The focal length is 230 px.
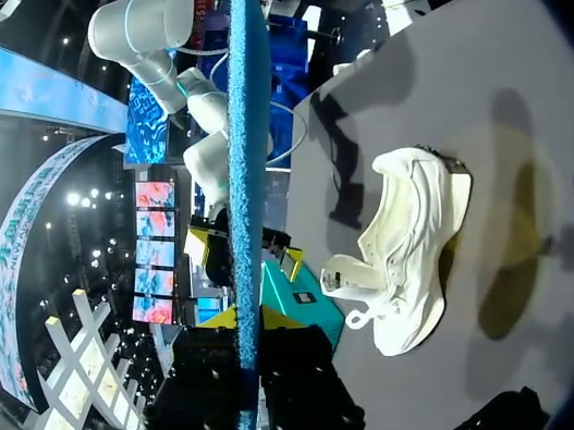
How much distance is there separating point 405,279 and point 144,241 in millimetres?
7455

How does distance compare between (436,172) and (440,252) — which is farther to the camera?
(440,252)

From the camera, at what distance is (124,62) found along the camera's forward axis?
0.280 meters

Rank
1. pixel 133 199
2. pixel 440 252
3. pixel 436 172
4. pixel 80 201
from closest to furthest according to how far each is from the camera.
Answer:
pixel 436 172 < pixel 440 252 < pixel 80 201 < pixel 133 199

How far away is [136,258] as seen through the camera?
6043 millimetres

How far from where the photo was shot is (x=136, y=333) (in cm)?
560.4

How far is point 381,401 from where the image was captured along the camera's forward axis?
0.992 ft

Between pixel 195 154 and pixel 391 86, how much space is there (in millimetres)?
389

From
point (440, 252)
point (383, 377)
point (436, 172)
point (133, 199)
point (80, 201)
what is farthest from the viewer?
point (133, 199)

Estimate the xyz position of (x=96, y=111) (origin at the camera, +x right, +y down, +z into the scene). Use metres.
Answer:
(-4.117, -2.374, 3.406)

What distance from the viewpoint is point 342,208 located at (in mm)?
557

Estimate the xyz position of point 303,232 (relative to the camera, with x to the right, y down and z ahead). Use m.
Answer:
(0.059, 0.062, 0.829)

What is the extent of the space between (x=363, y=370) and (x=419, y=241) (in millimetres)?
341

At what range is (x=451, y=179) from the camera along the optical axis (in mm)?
219

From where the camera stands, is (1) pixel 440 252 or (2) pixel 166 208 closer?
(1) pixel 440 252

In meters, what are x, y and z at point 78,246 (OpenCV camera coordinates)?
(-4.788, 0.710, 3.695)

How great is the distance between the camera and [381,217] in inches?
11.22

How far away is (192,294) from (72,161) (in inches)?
204.31

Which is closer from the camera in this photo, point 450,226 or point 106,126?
point 450,226

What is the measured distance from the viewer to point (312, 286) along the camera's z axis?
0.646 meters

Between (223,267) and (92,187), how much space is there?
19.677 feet

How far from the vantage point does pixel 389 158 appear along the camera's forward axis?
0.229 m

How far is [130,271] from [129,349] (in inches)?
100.93
